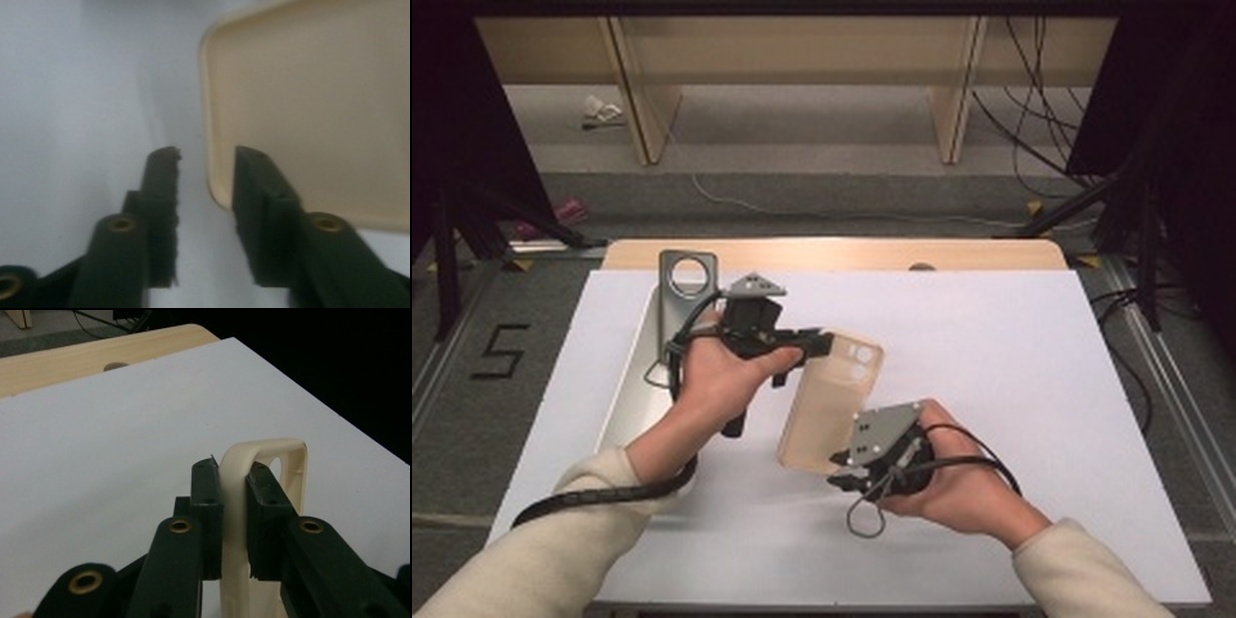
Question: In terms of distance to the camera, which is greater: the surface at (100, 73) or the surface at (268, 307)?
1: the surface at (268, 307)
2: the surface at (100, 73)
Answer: 2: the surface at (100, 73)

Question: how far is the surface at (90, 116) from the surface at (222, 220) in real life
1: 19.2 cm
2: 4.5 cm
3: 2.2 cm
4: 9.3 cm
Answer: 4: 9.3 cm

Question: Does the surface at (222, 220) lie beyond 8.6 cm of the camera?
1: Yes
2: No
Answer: 1: Yes

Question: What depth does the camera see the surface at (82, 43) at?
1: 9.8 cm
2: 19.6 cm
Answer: 2: 19.6 cm

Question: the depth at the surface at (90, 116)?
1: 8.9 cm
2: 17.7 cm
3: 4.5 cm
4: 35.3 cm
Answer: 2: 17.7 cm

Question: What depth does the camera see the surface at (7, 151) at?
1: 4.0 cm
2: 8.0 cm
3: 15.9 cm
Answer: 3: 15.9 cm

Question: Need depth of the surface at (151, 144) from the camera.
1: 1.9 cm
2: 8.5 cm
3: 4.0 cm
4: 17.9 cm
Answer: 4: 17.9 cm

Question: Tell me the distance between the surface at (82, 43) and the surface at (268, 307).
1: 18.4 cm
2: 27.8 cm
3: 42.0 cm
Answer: 1: 18.4 cm

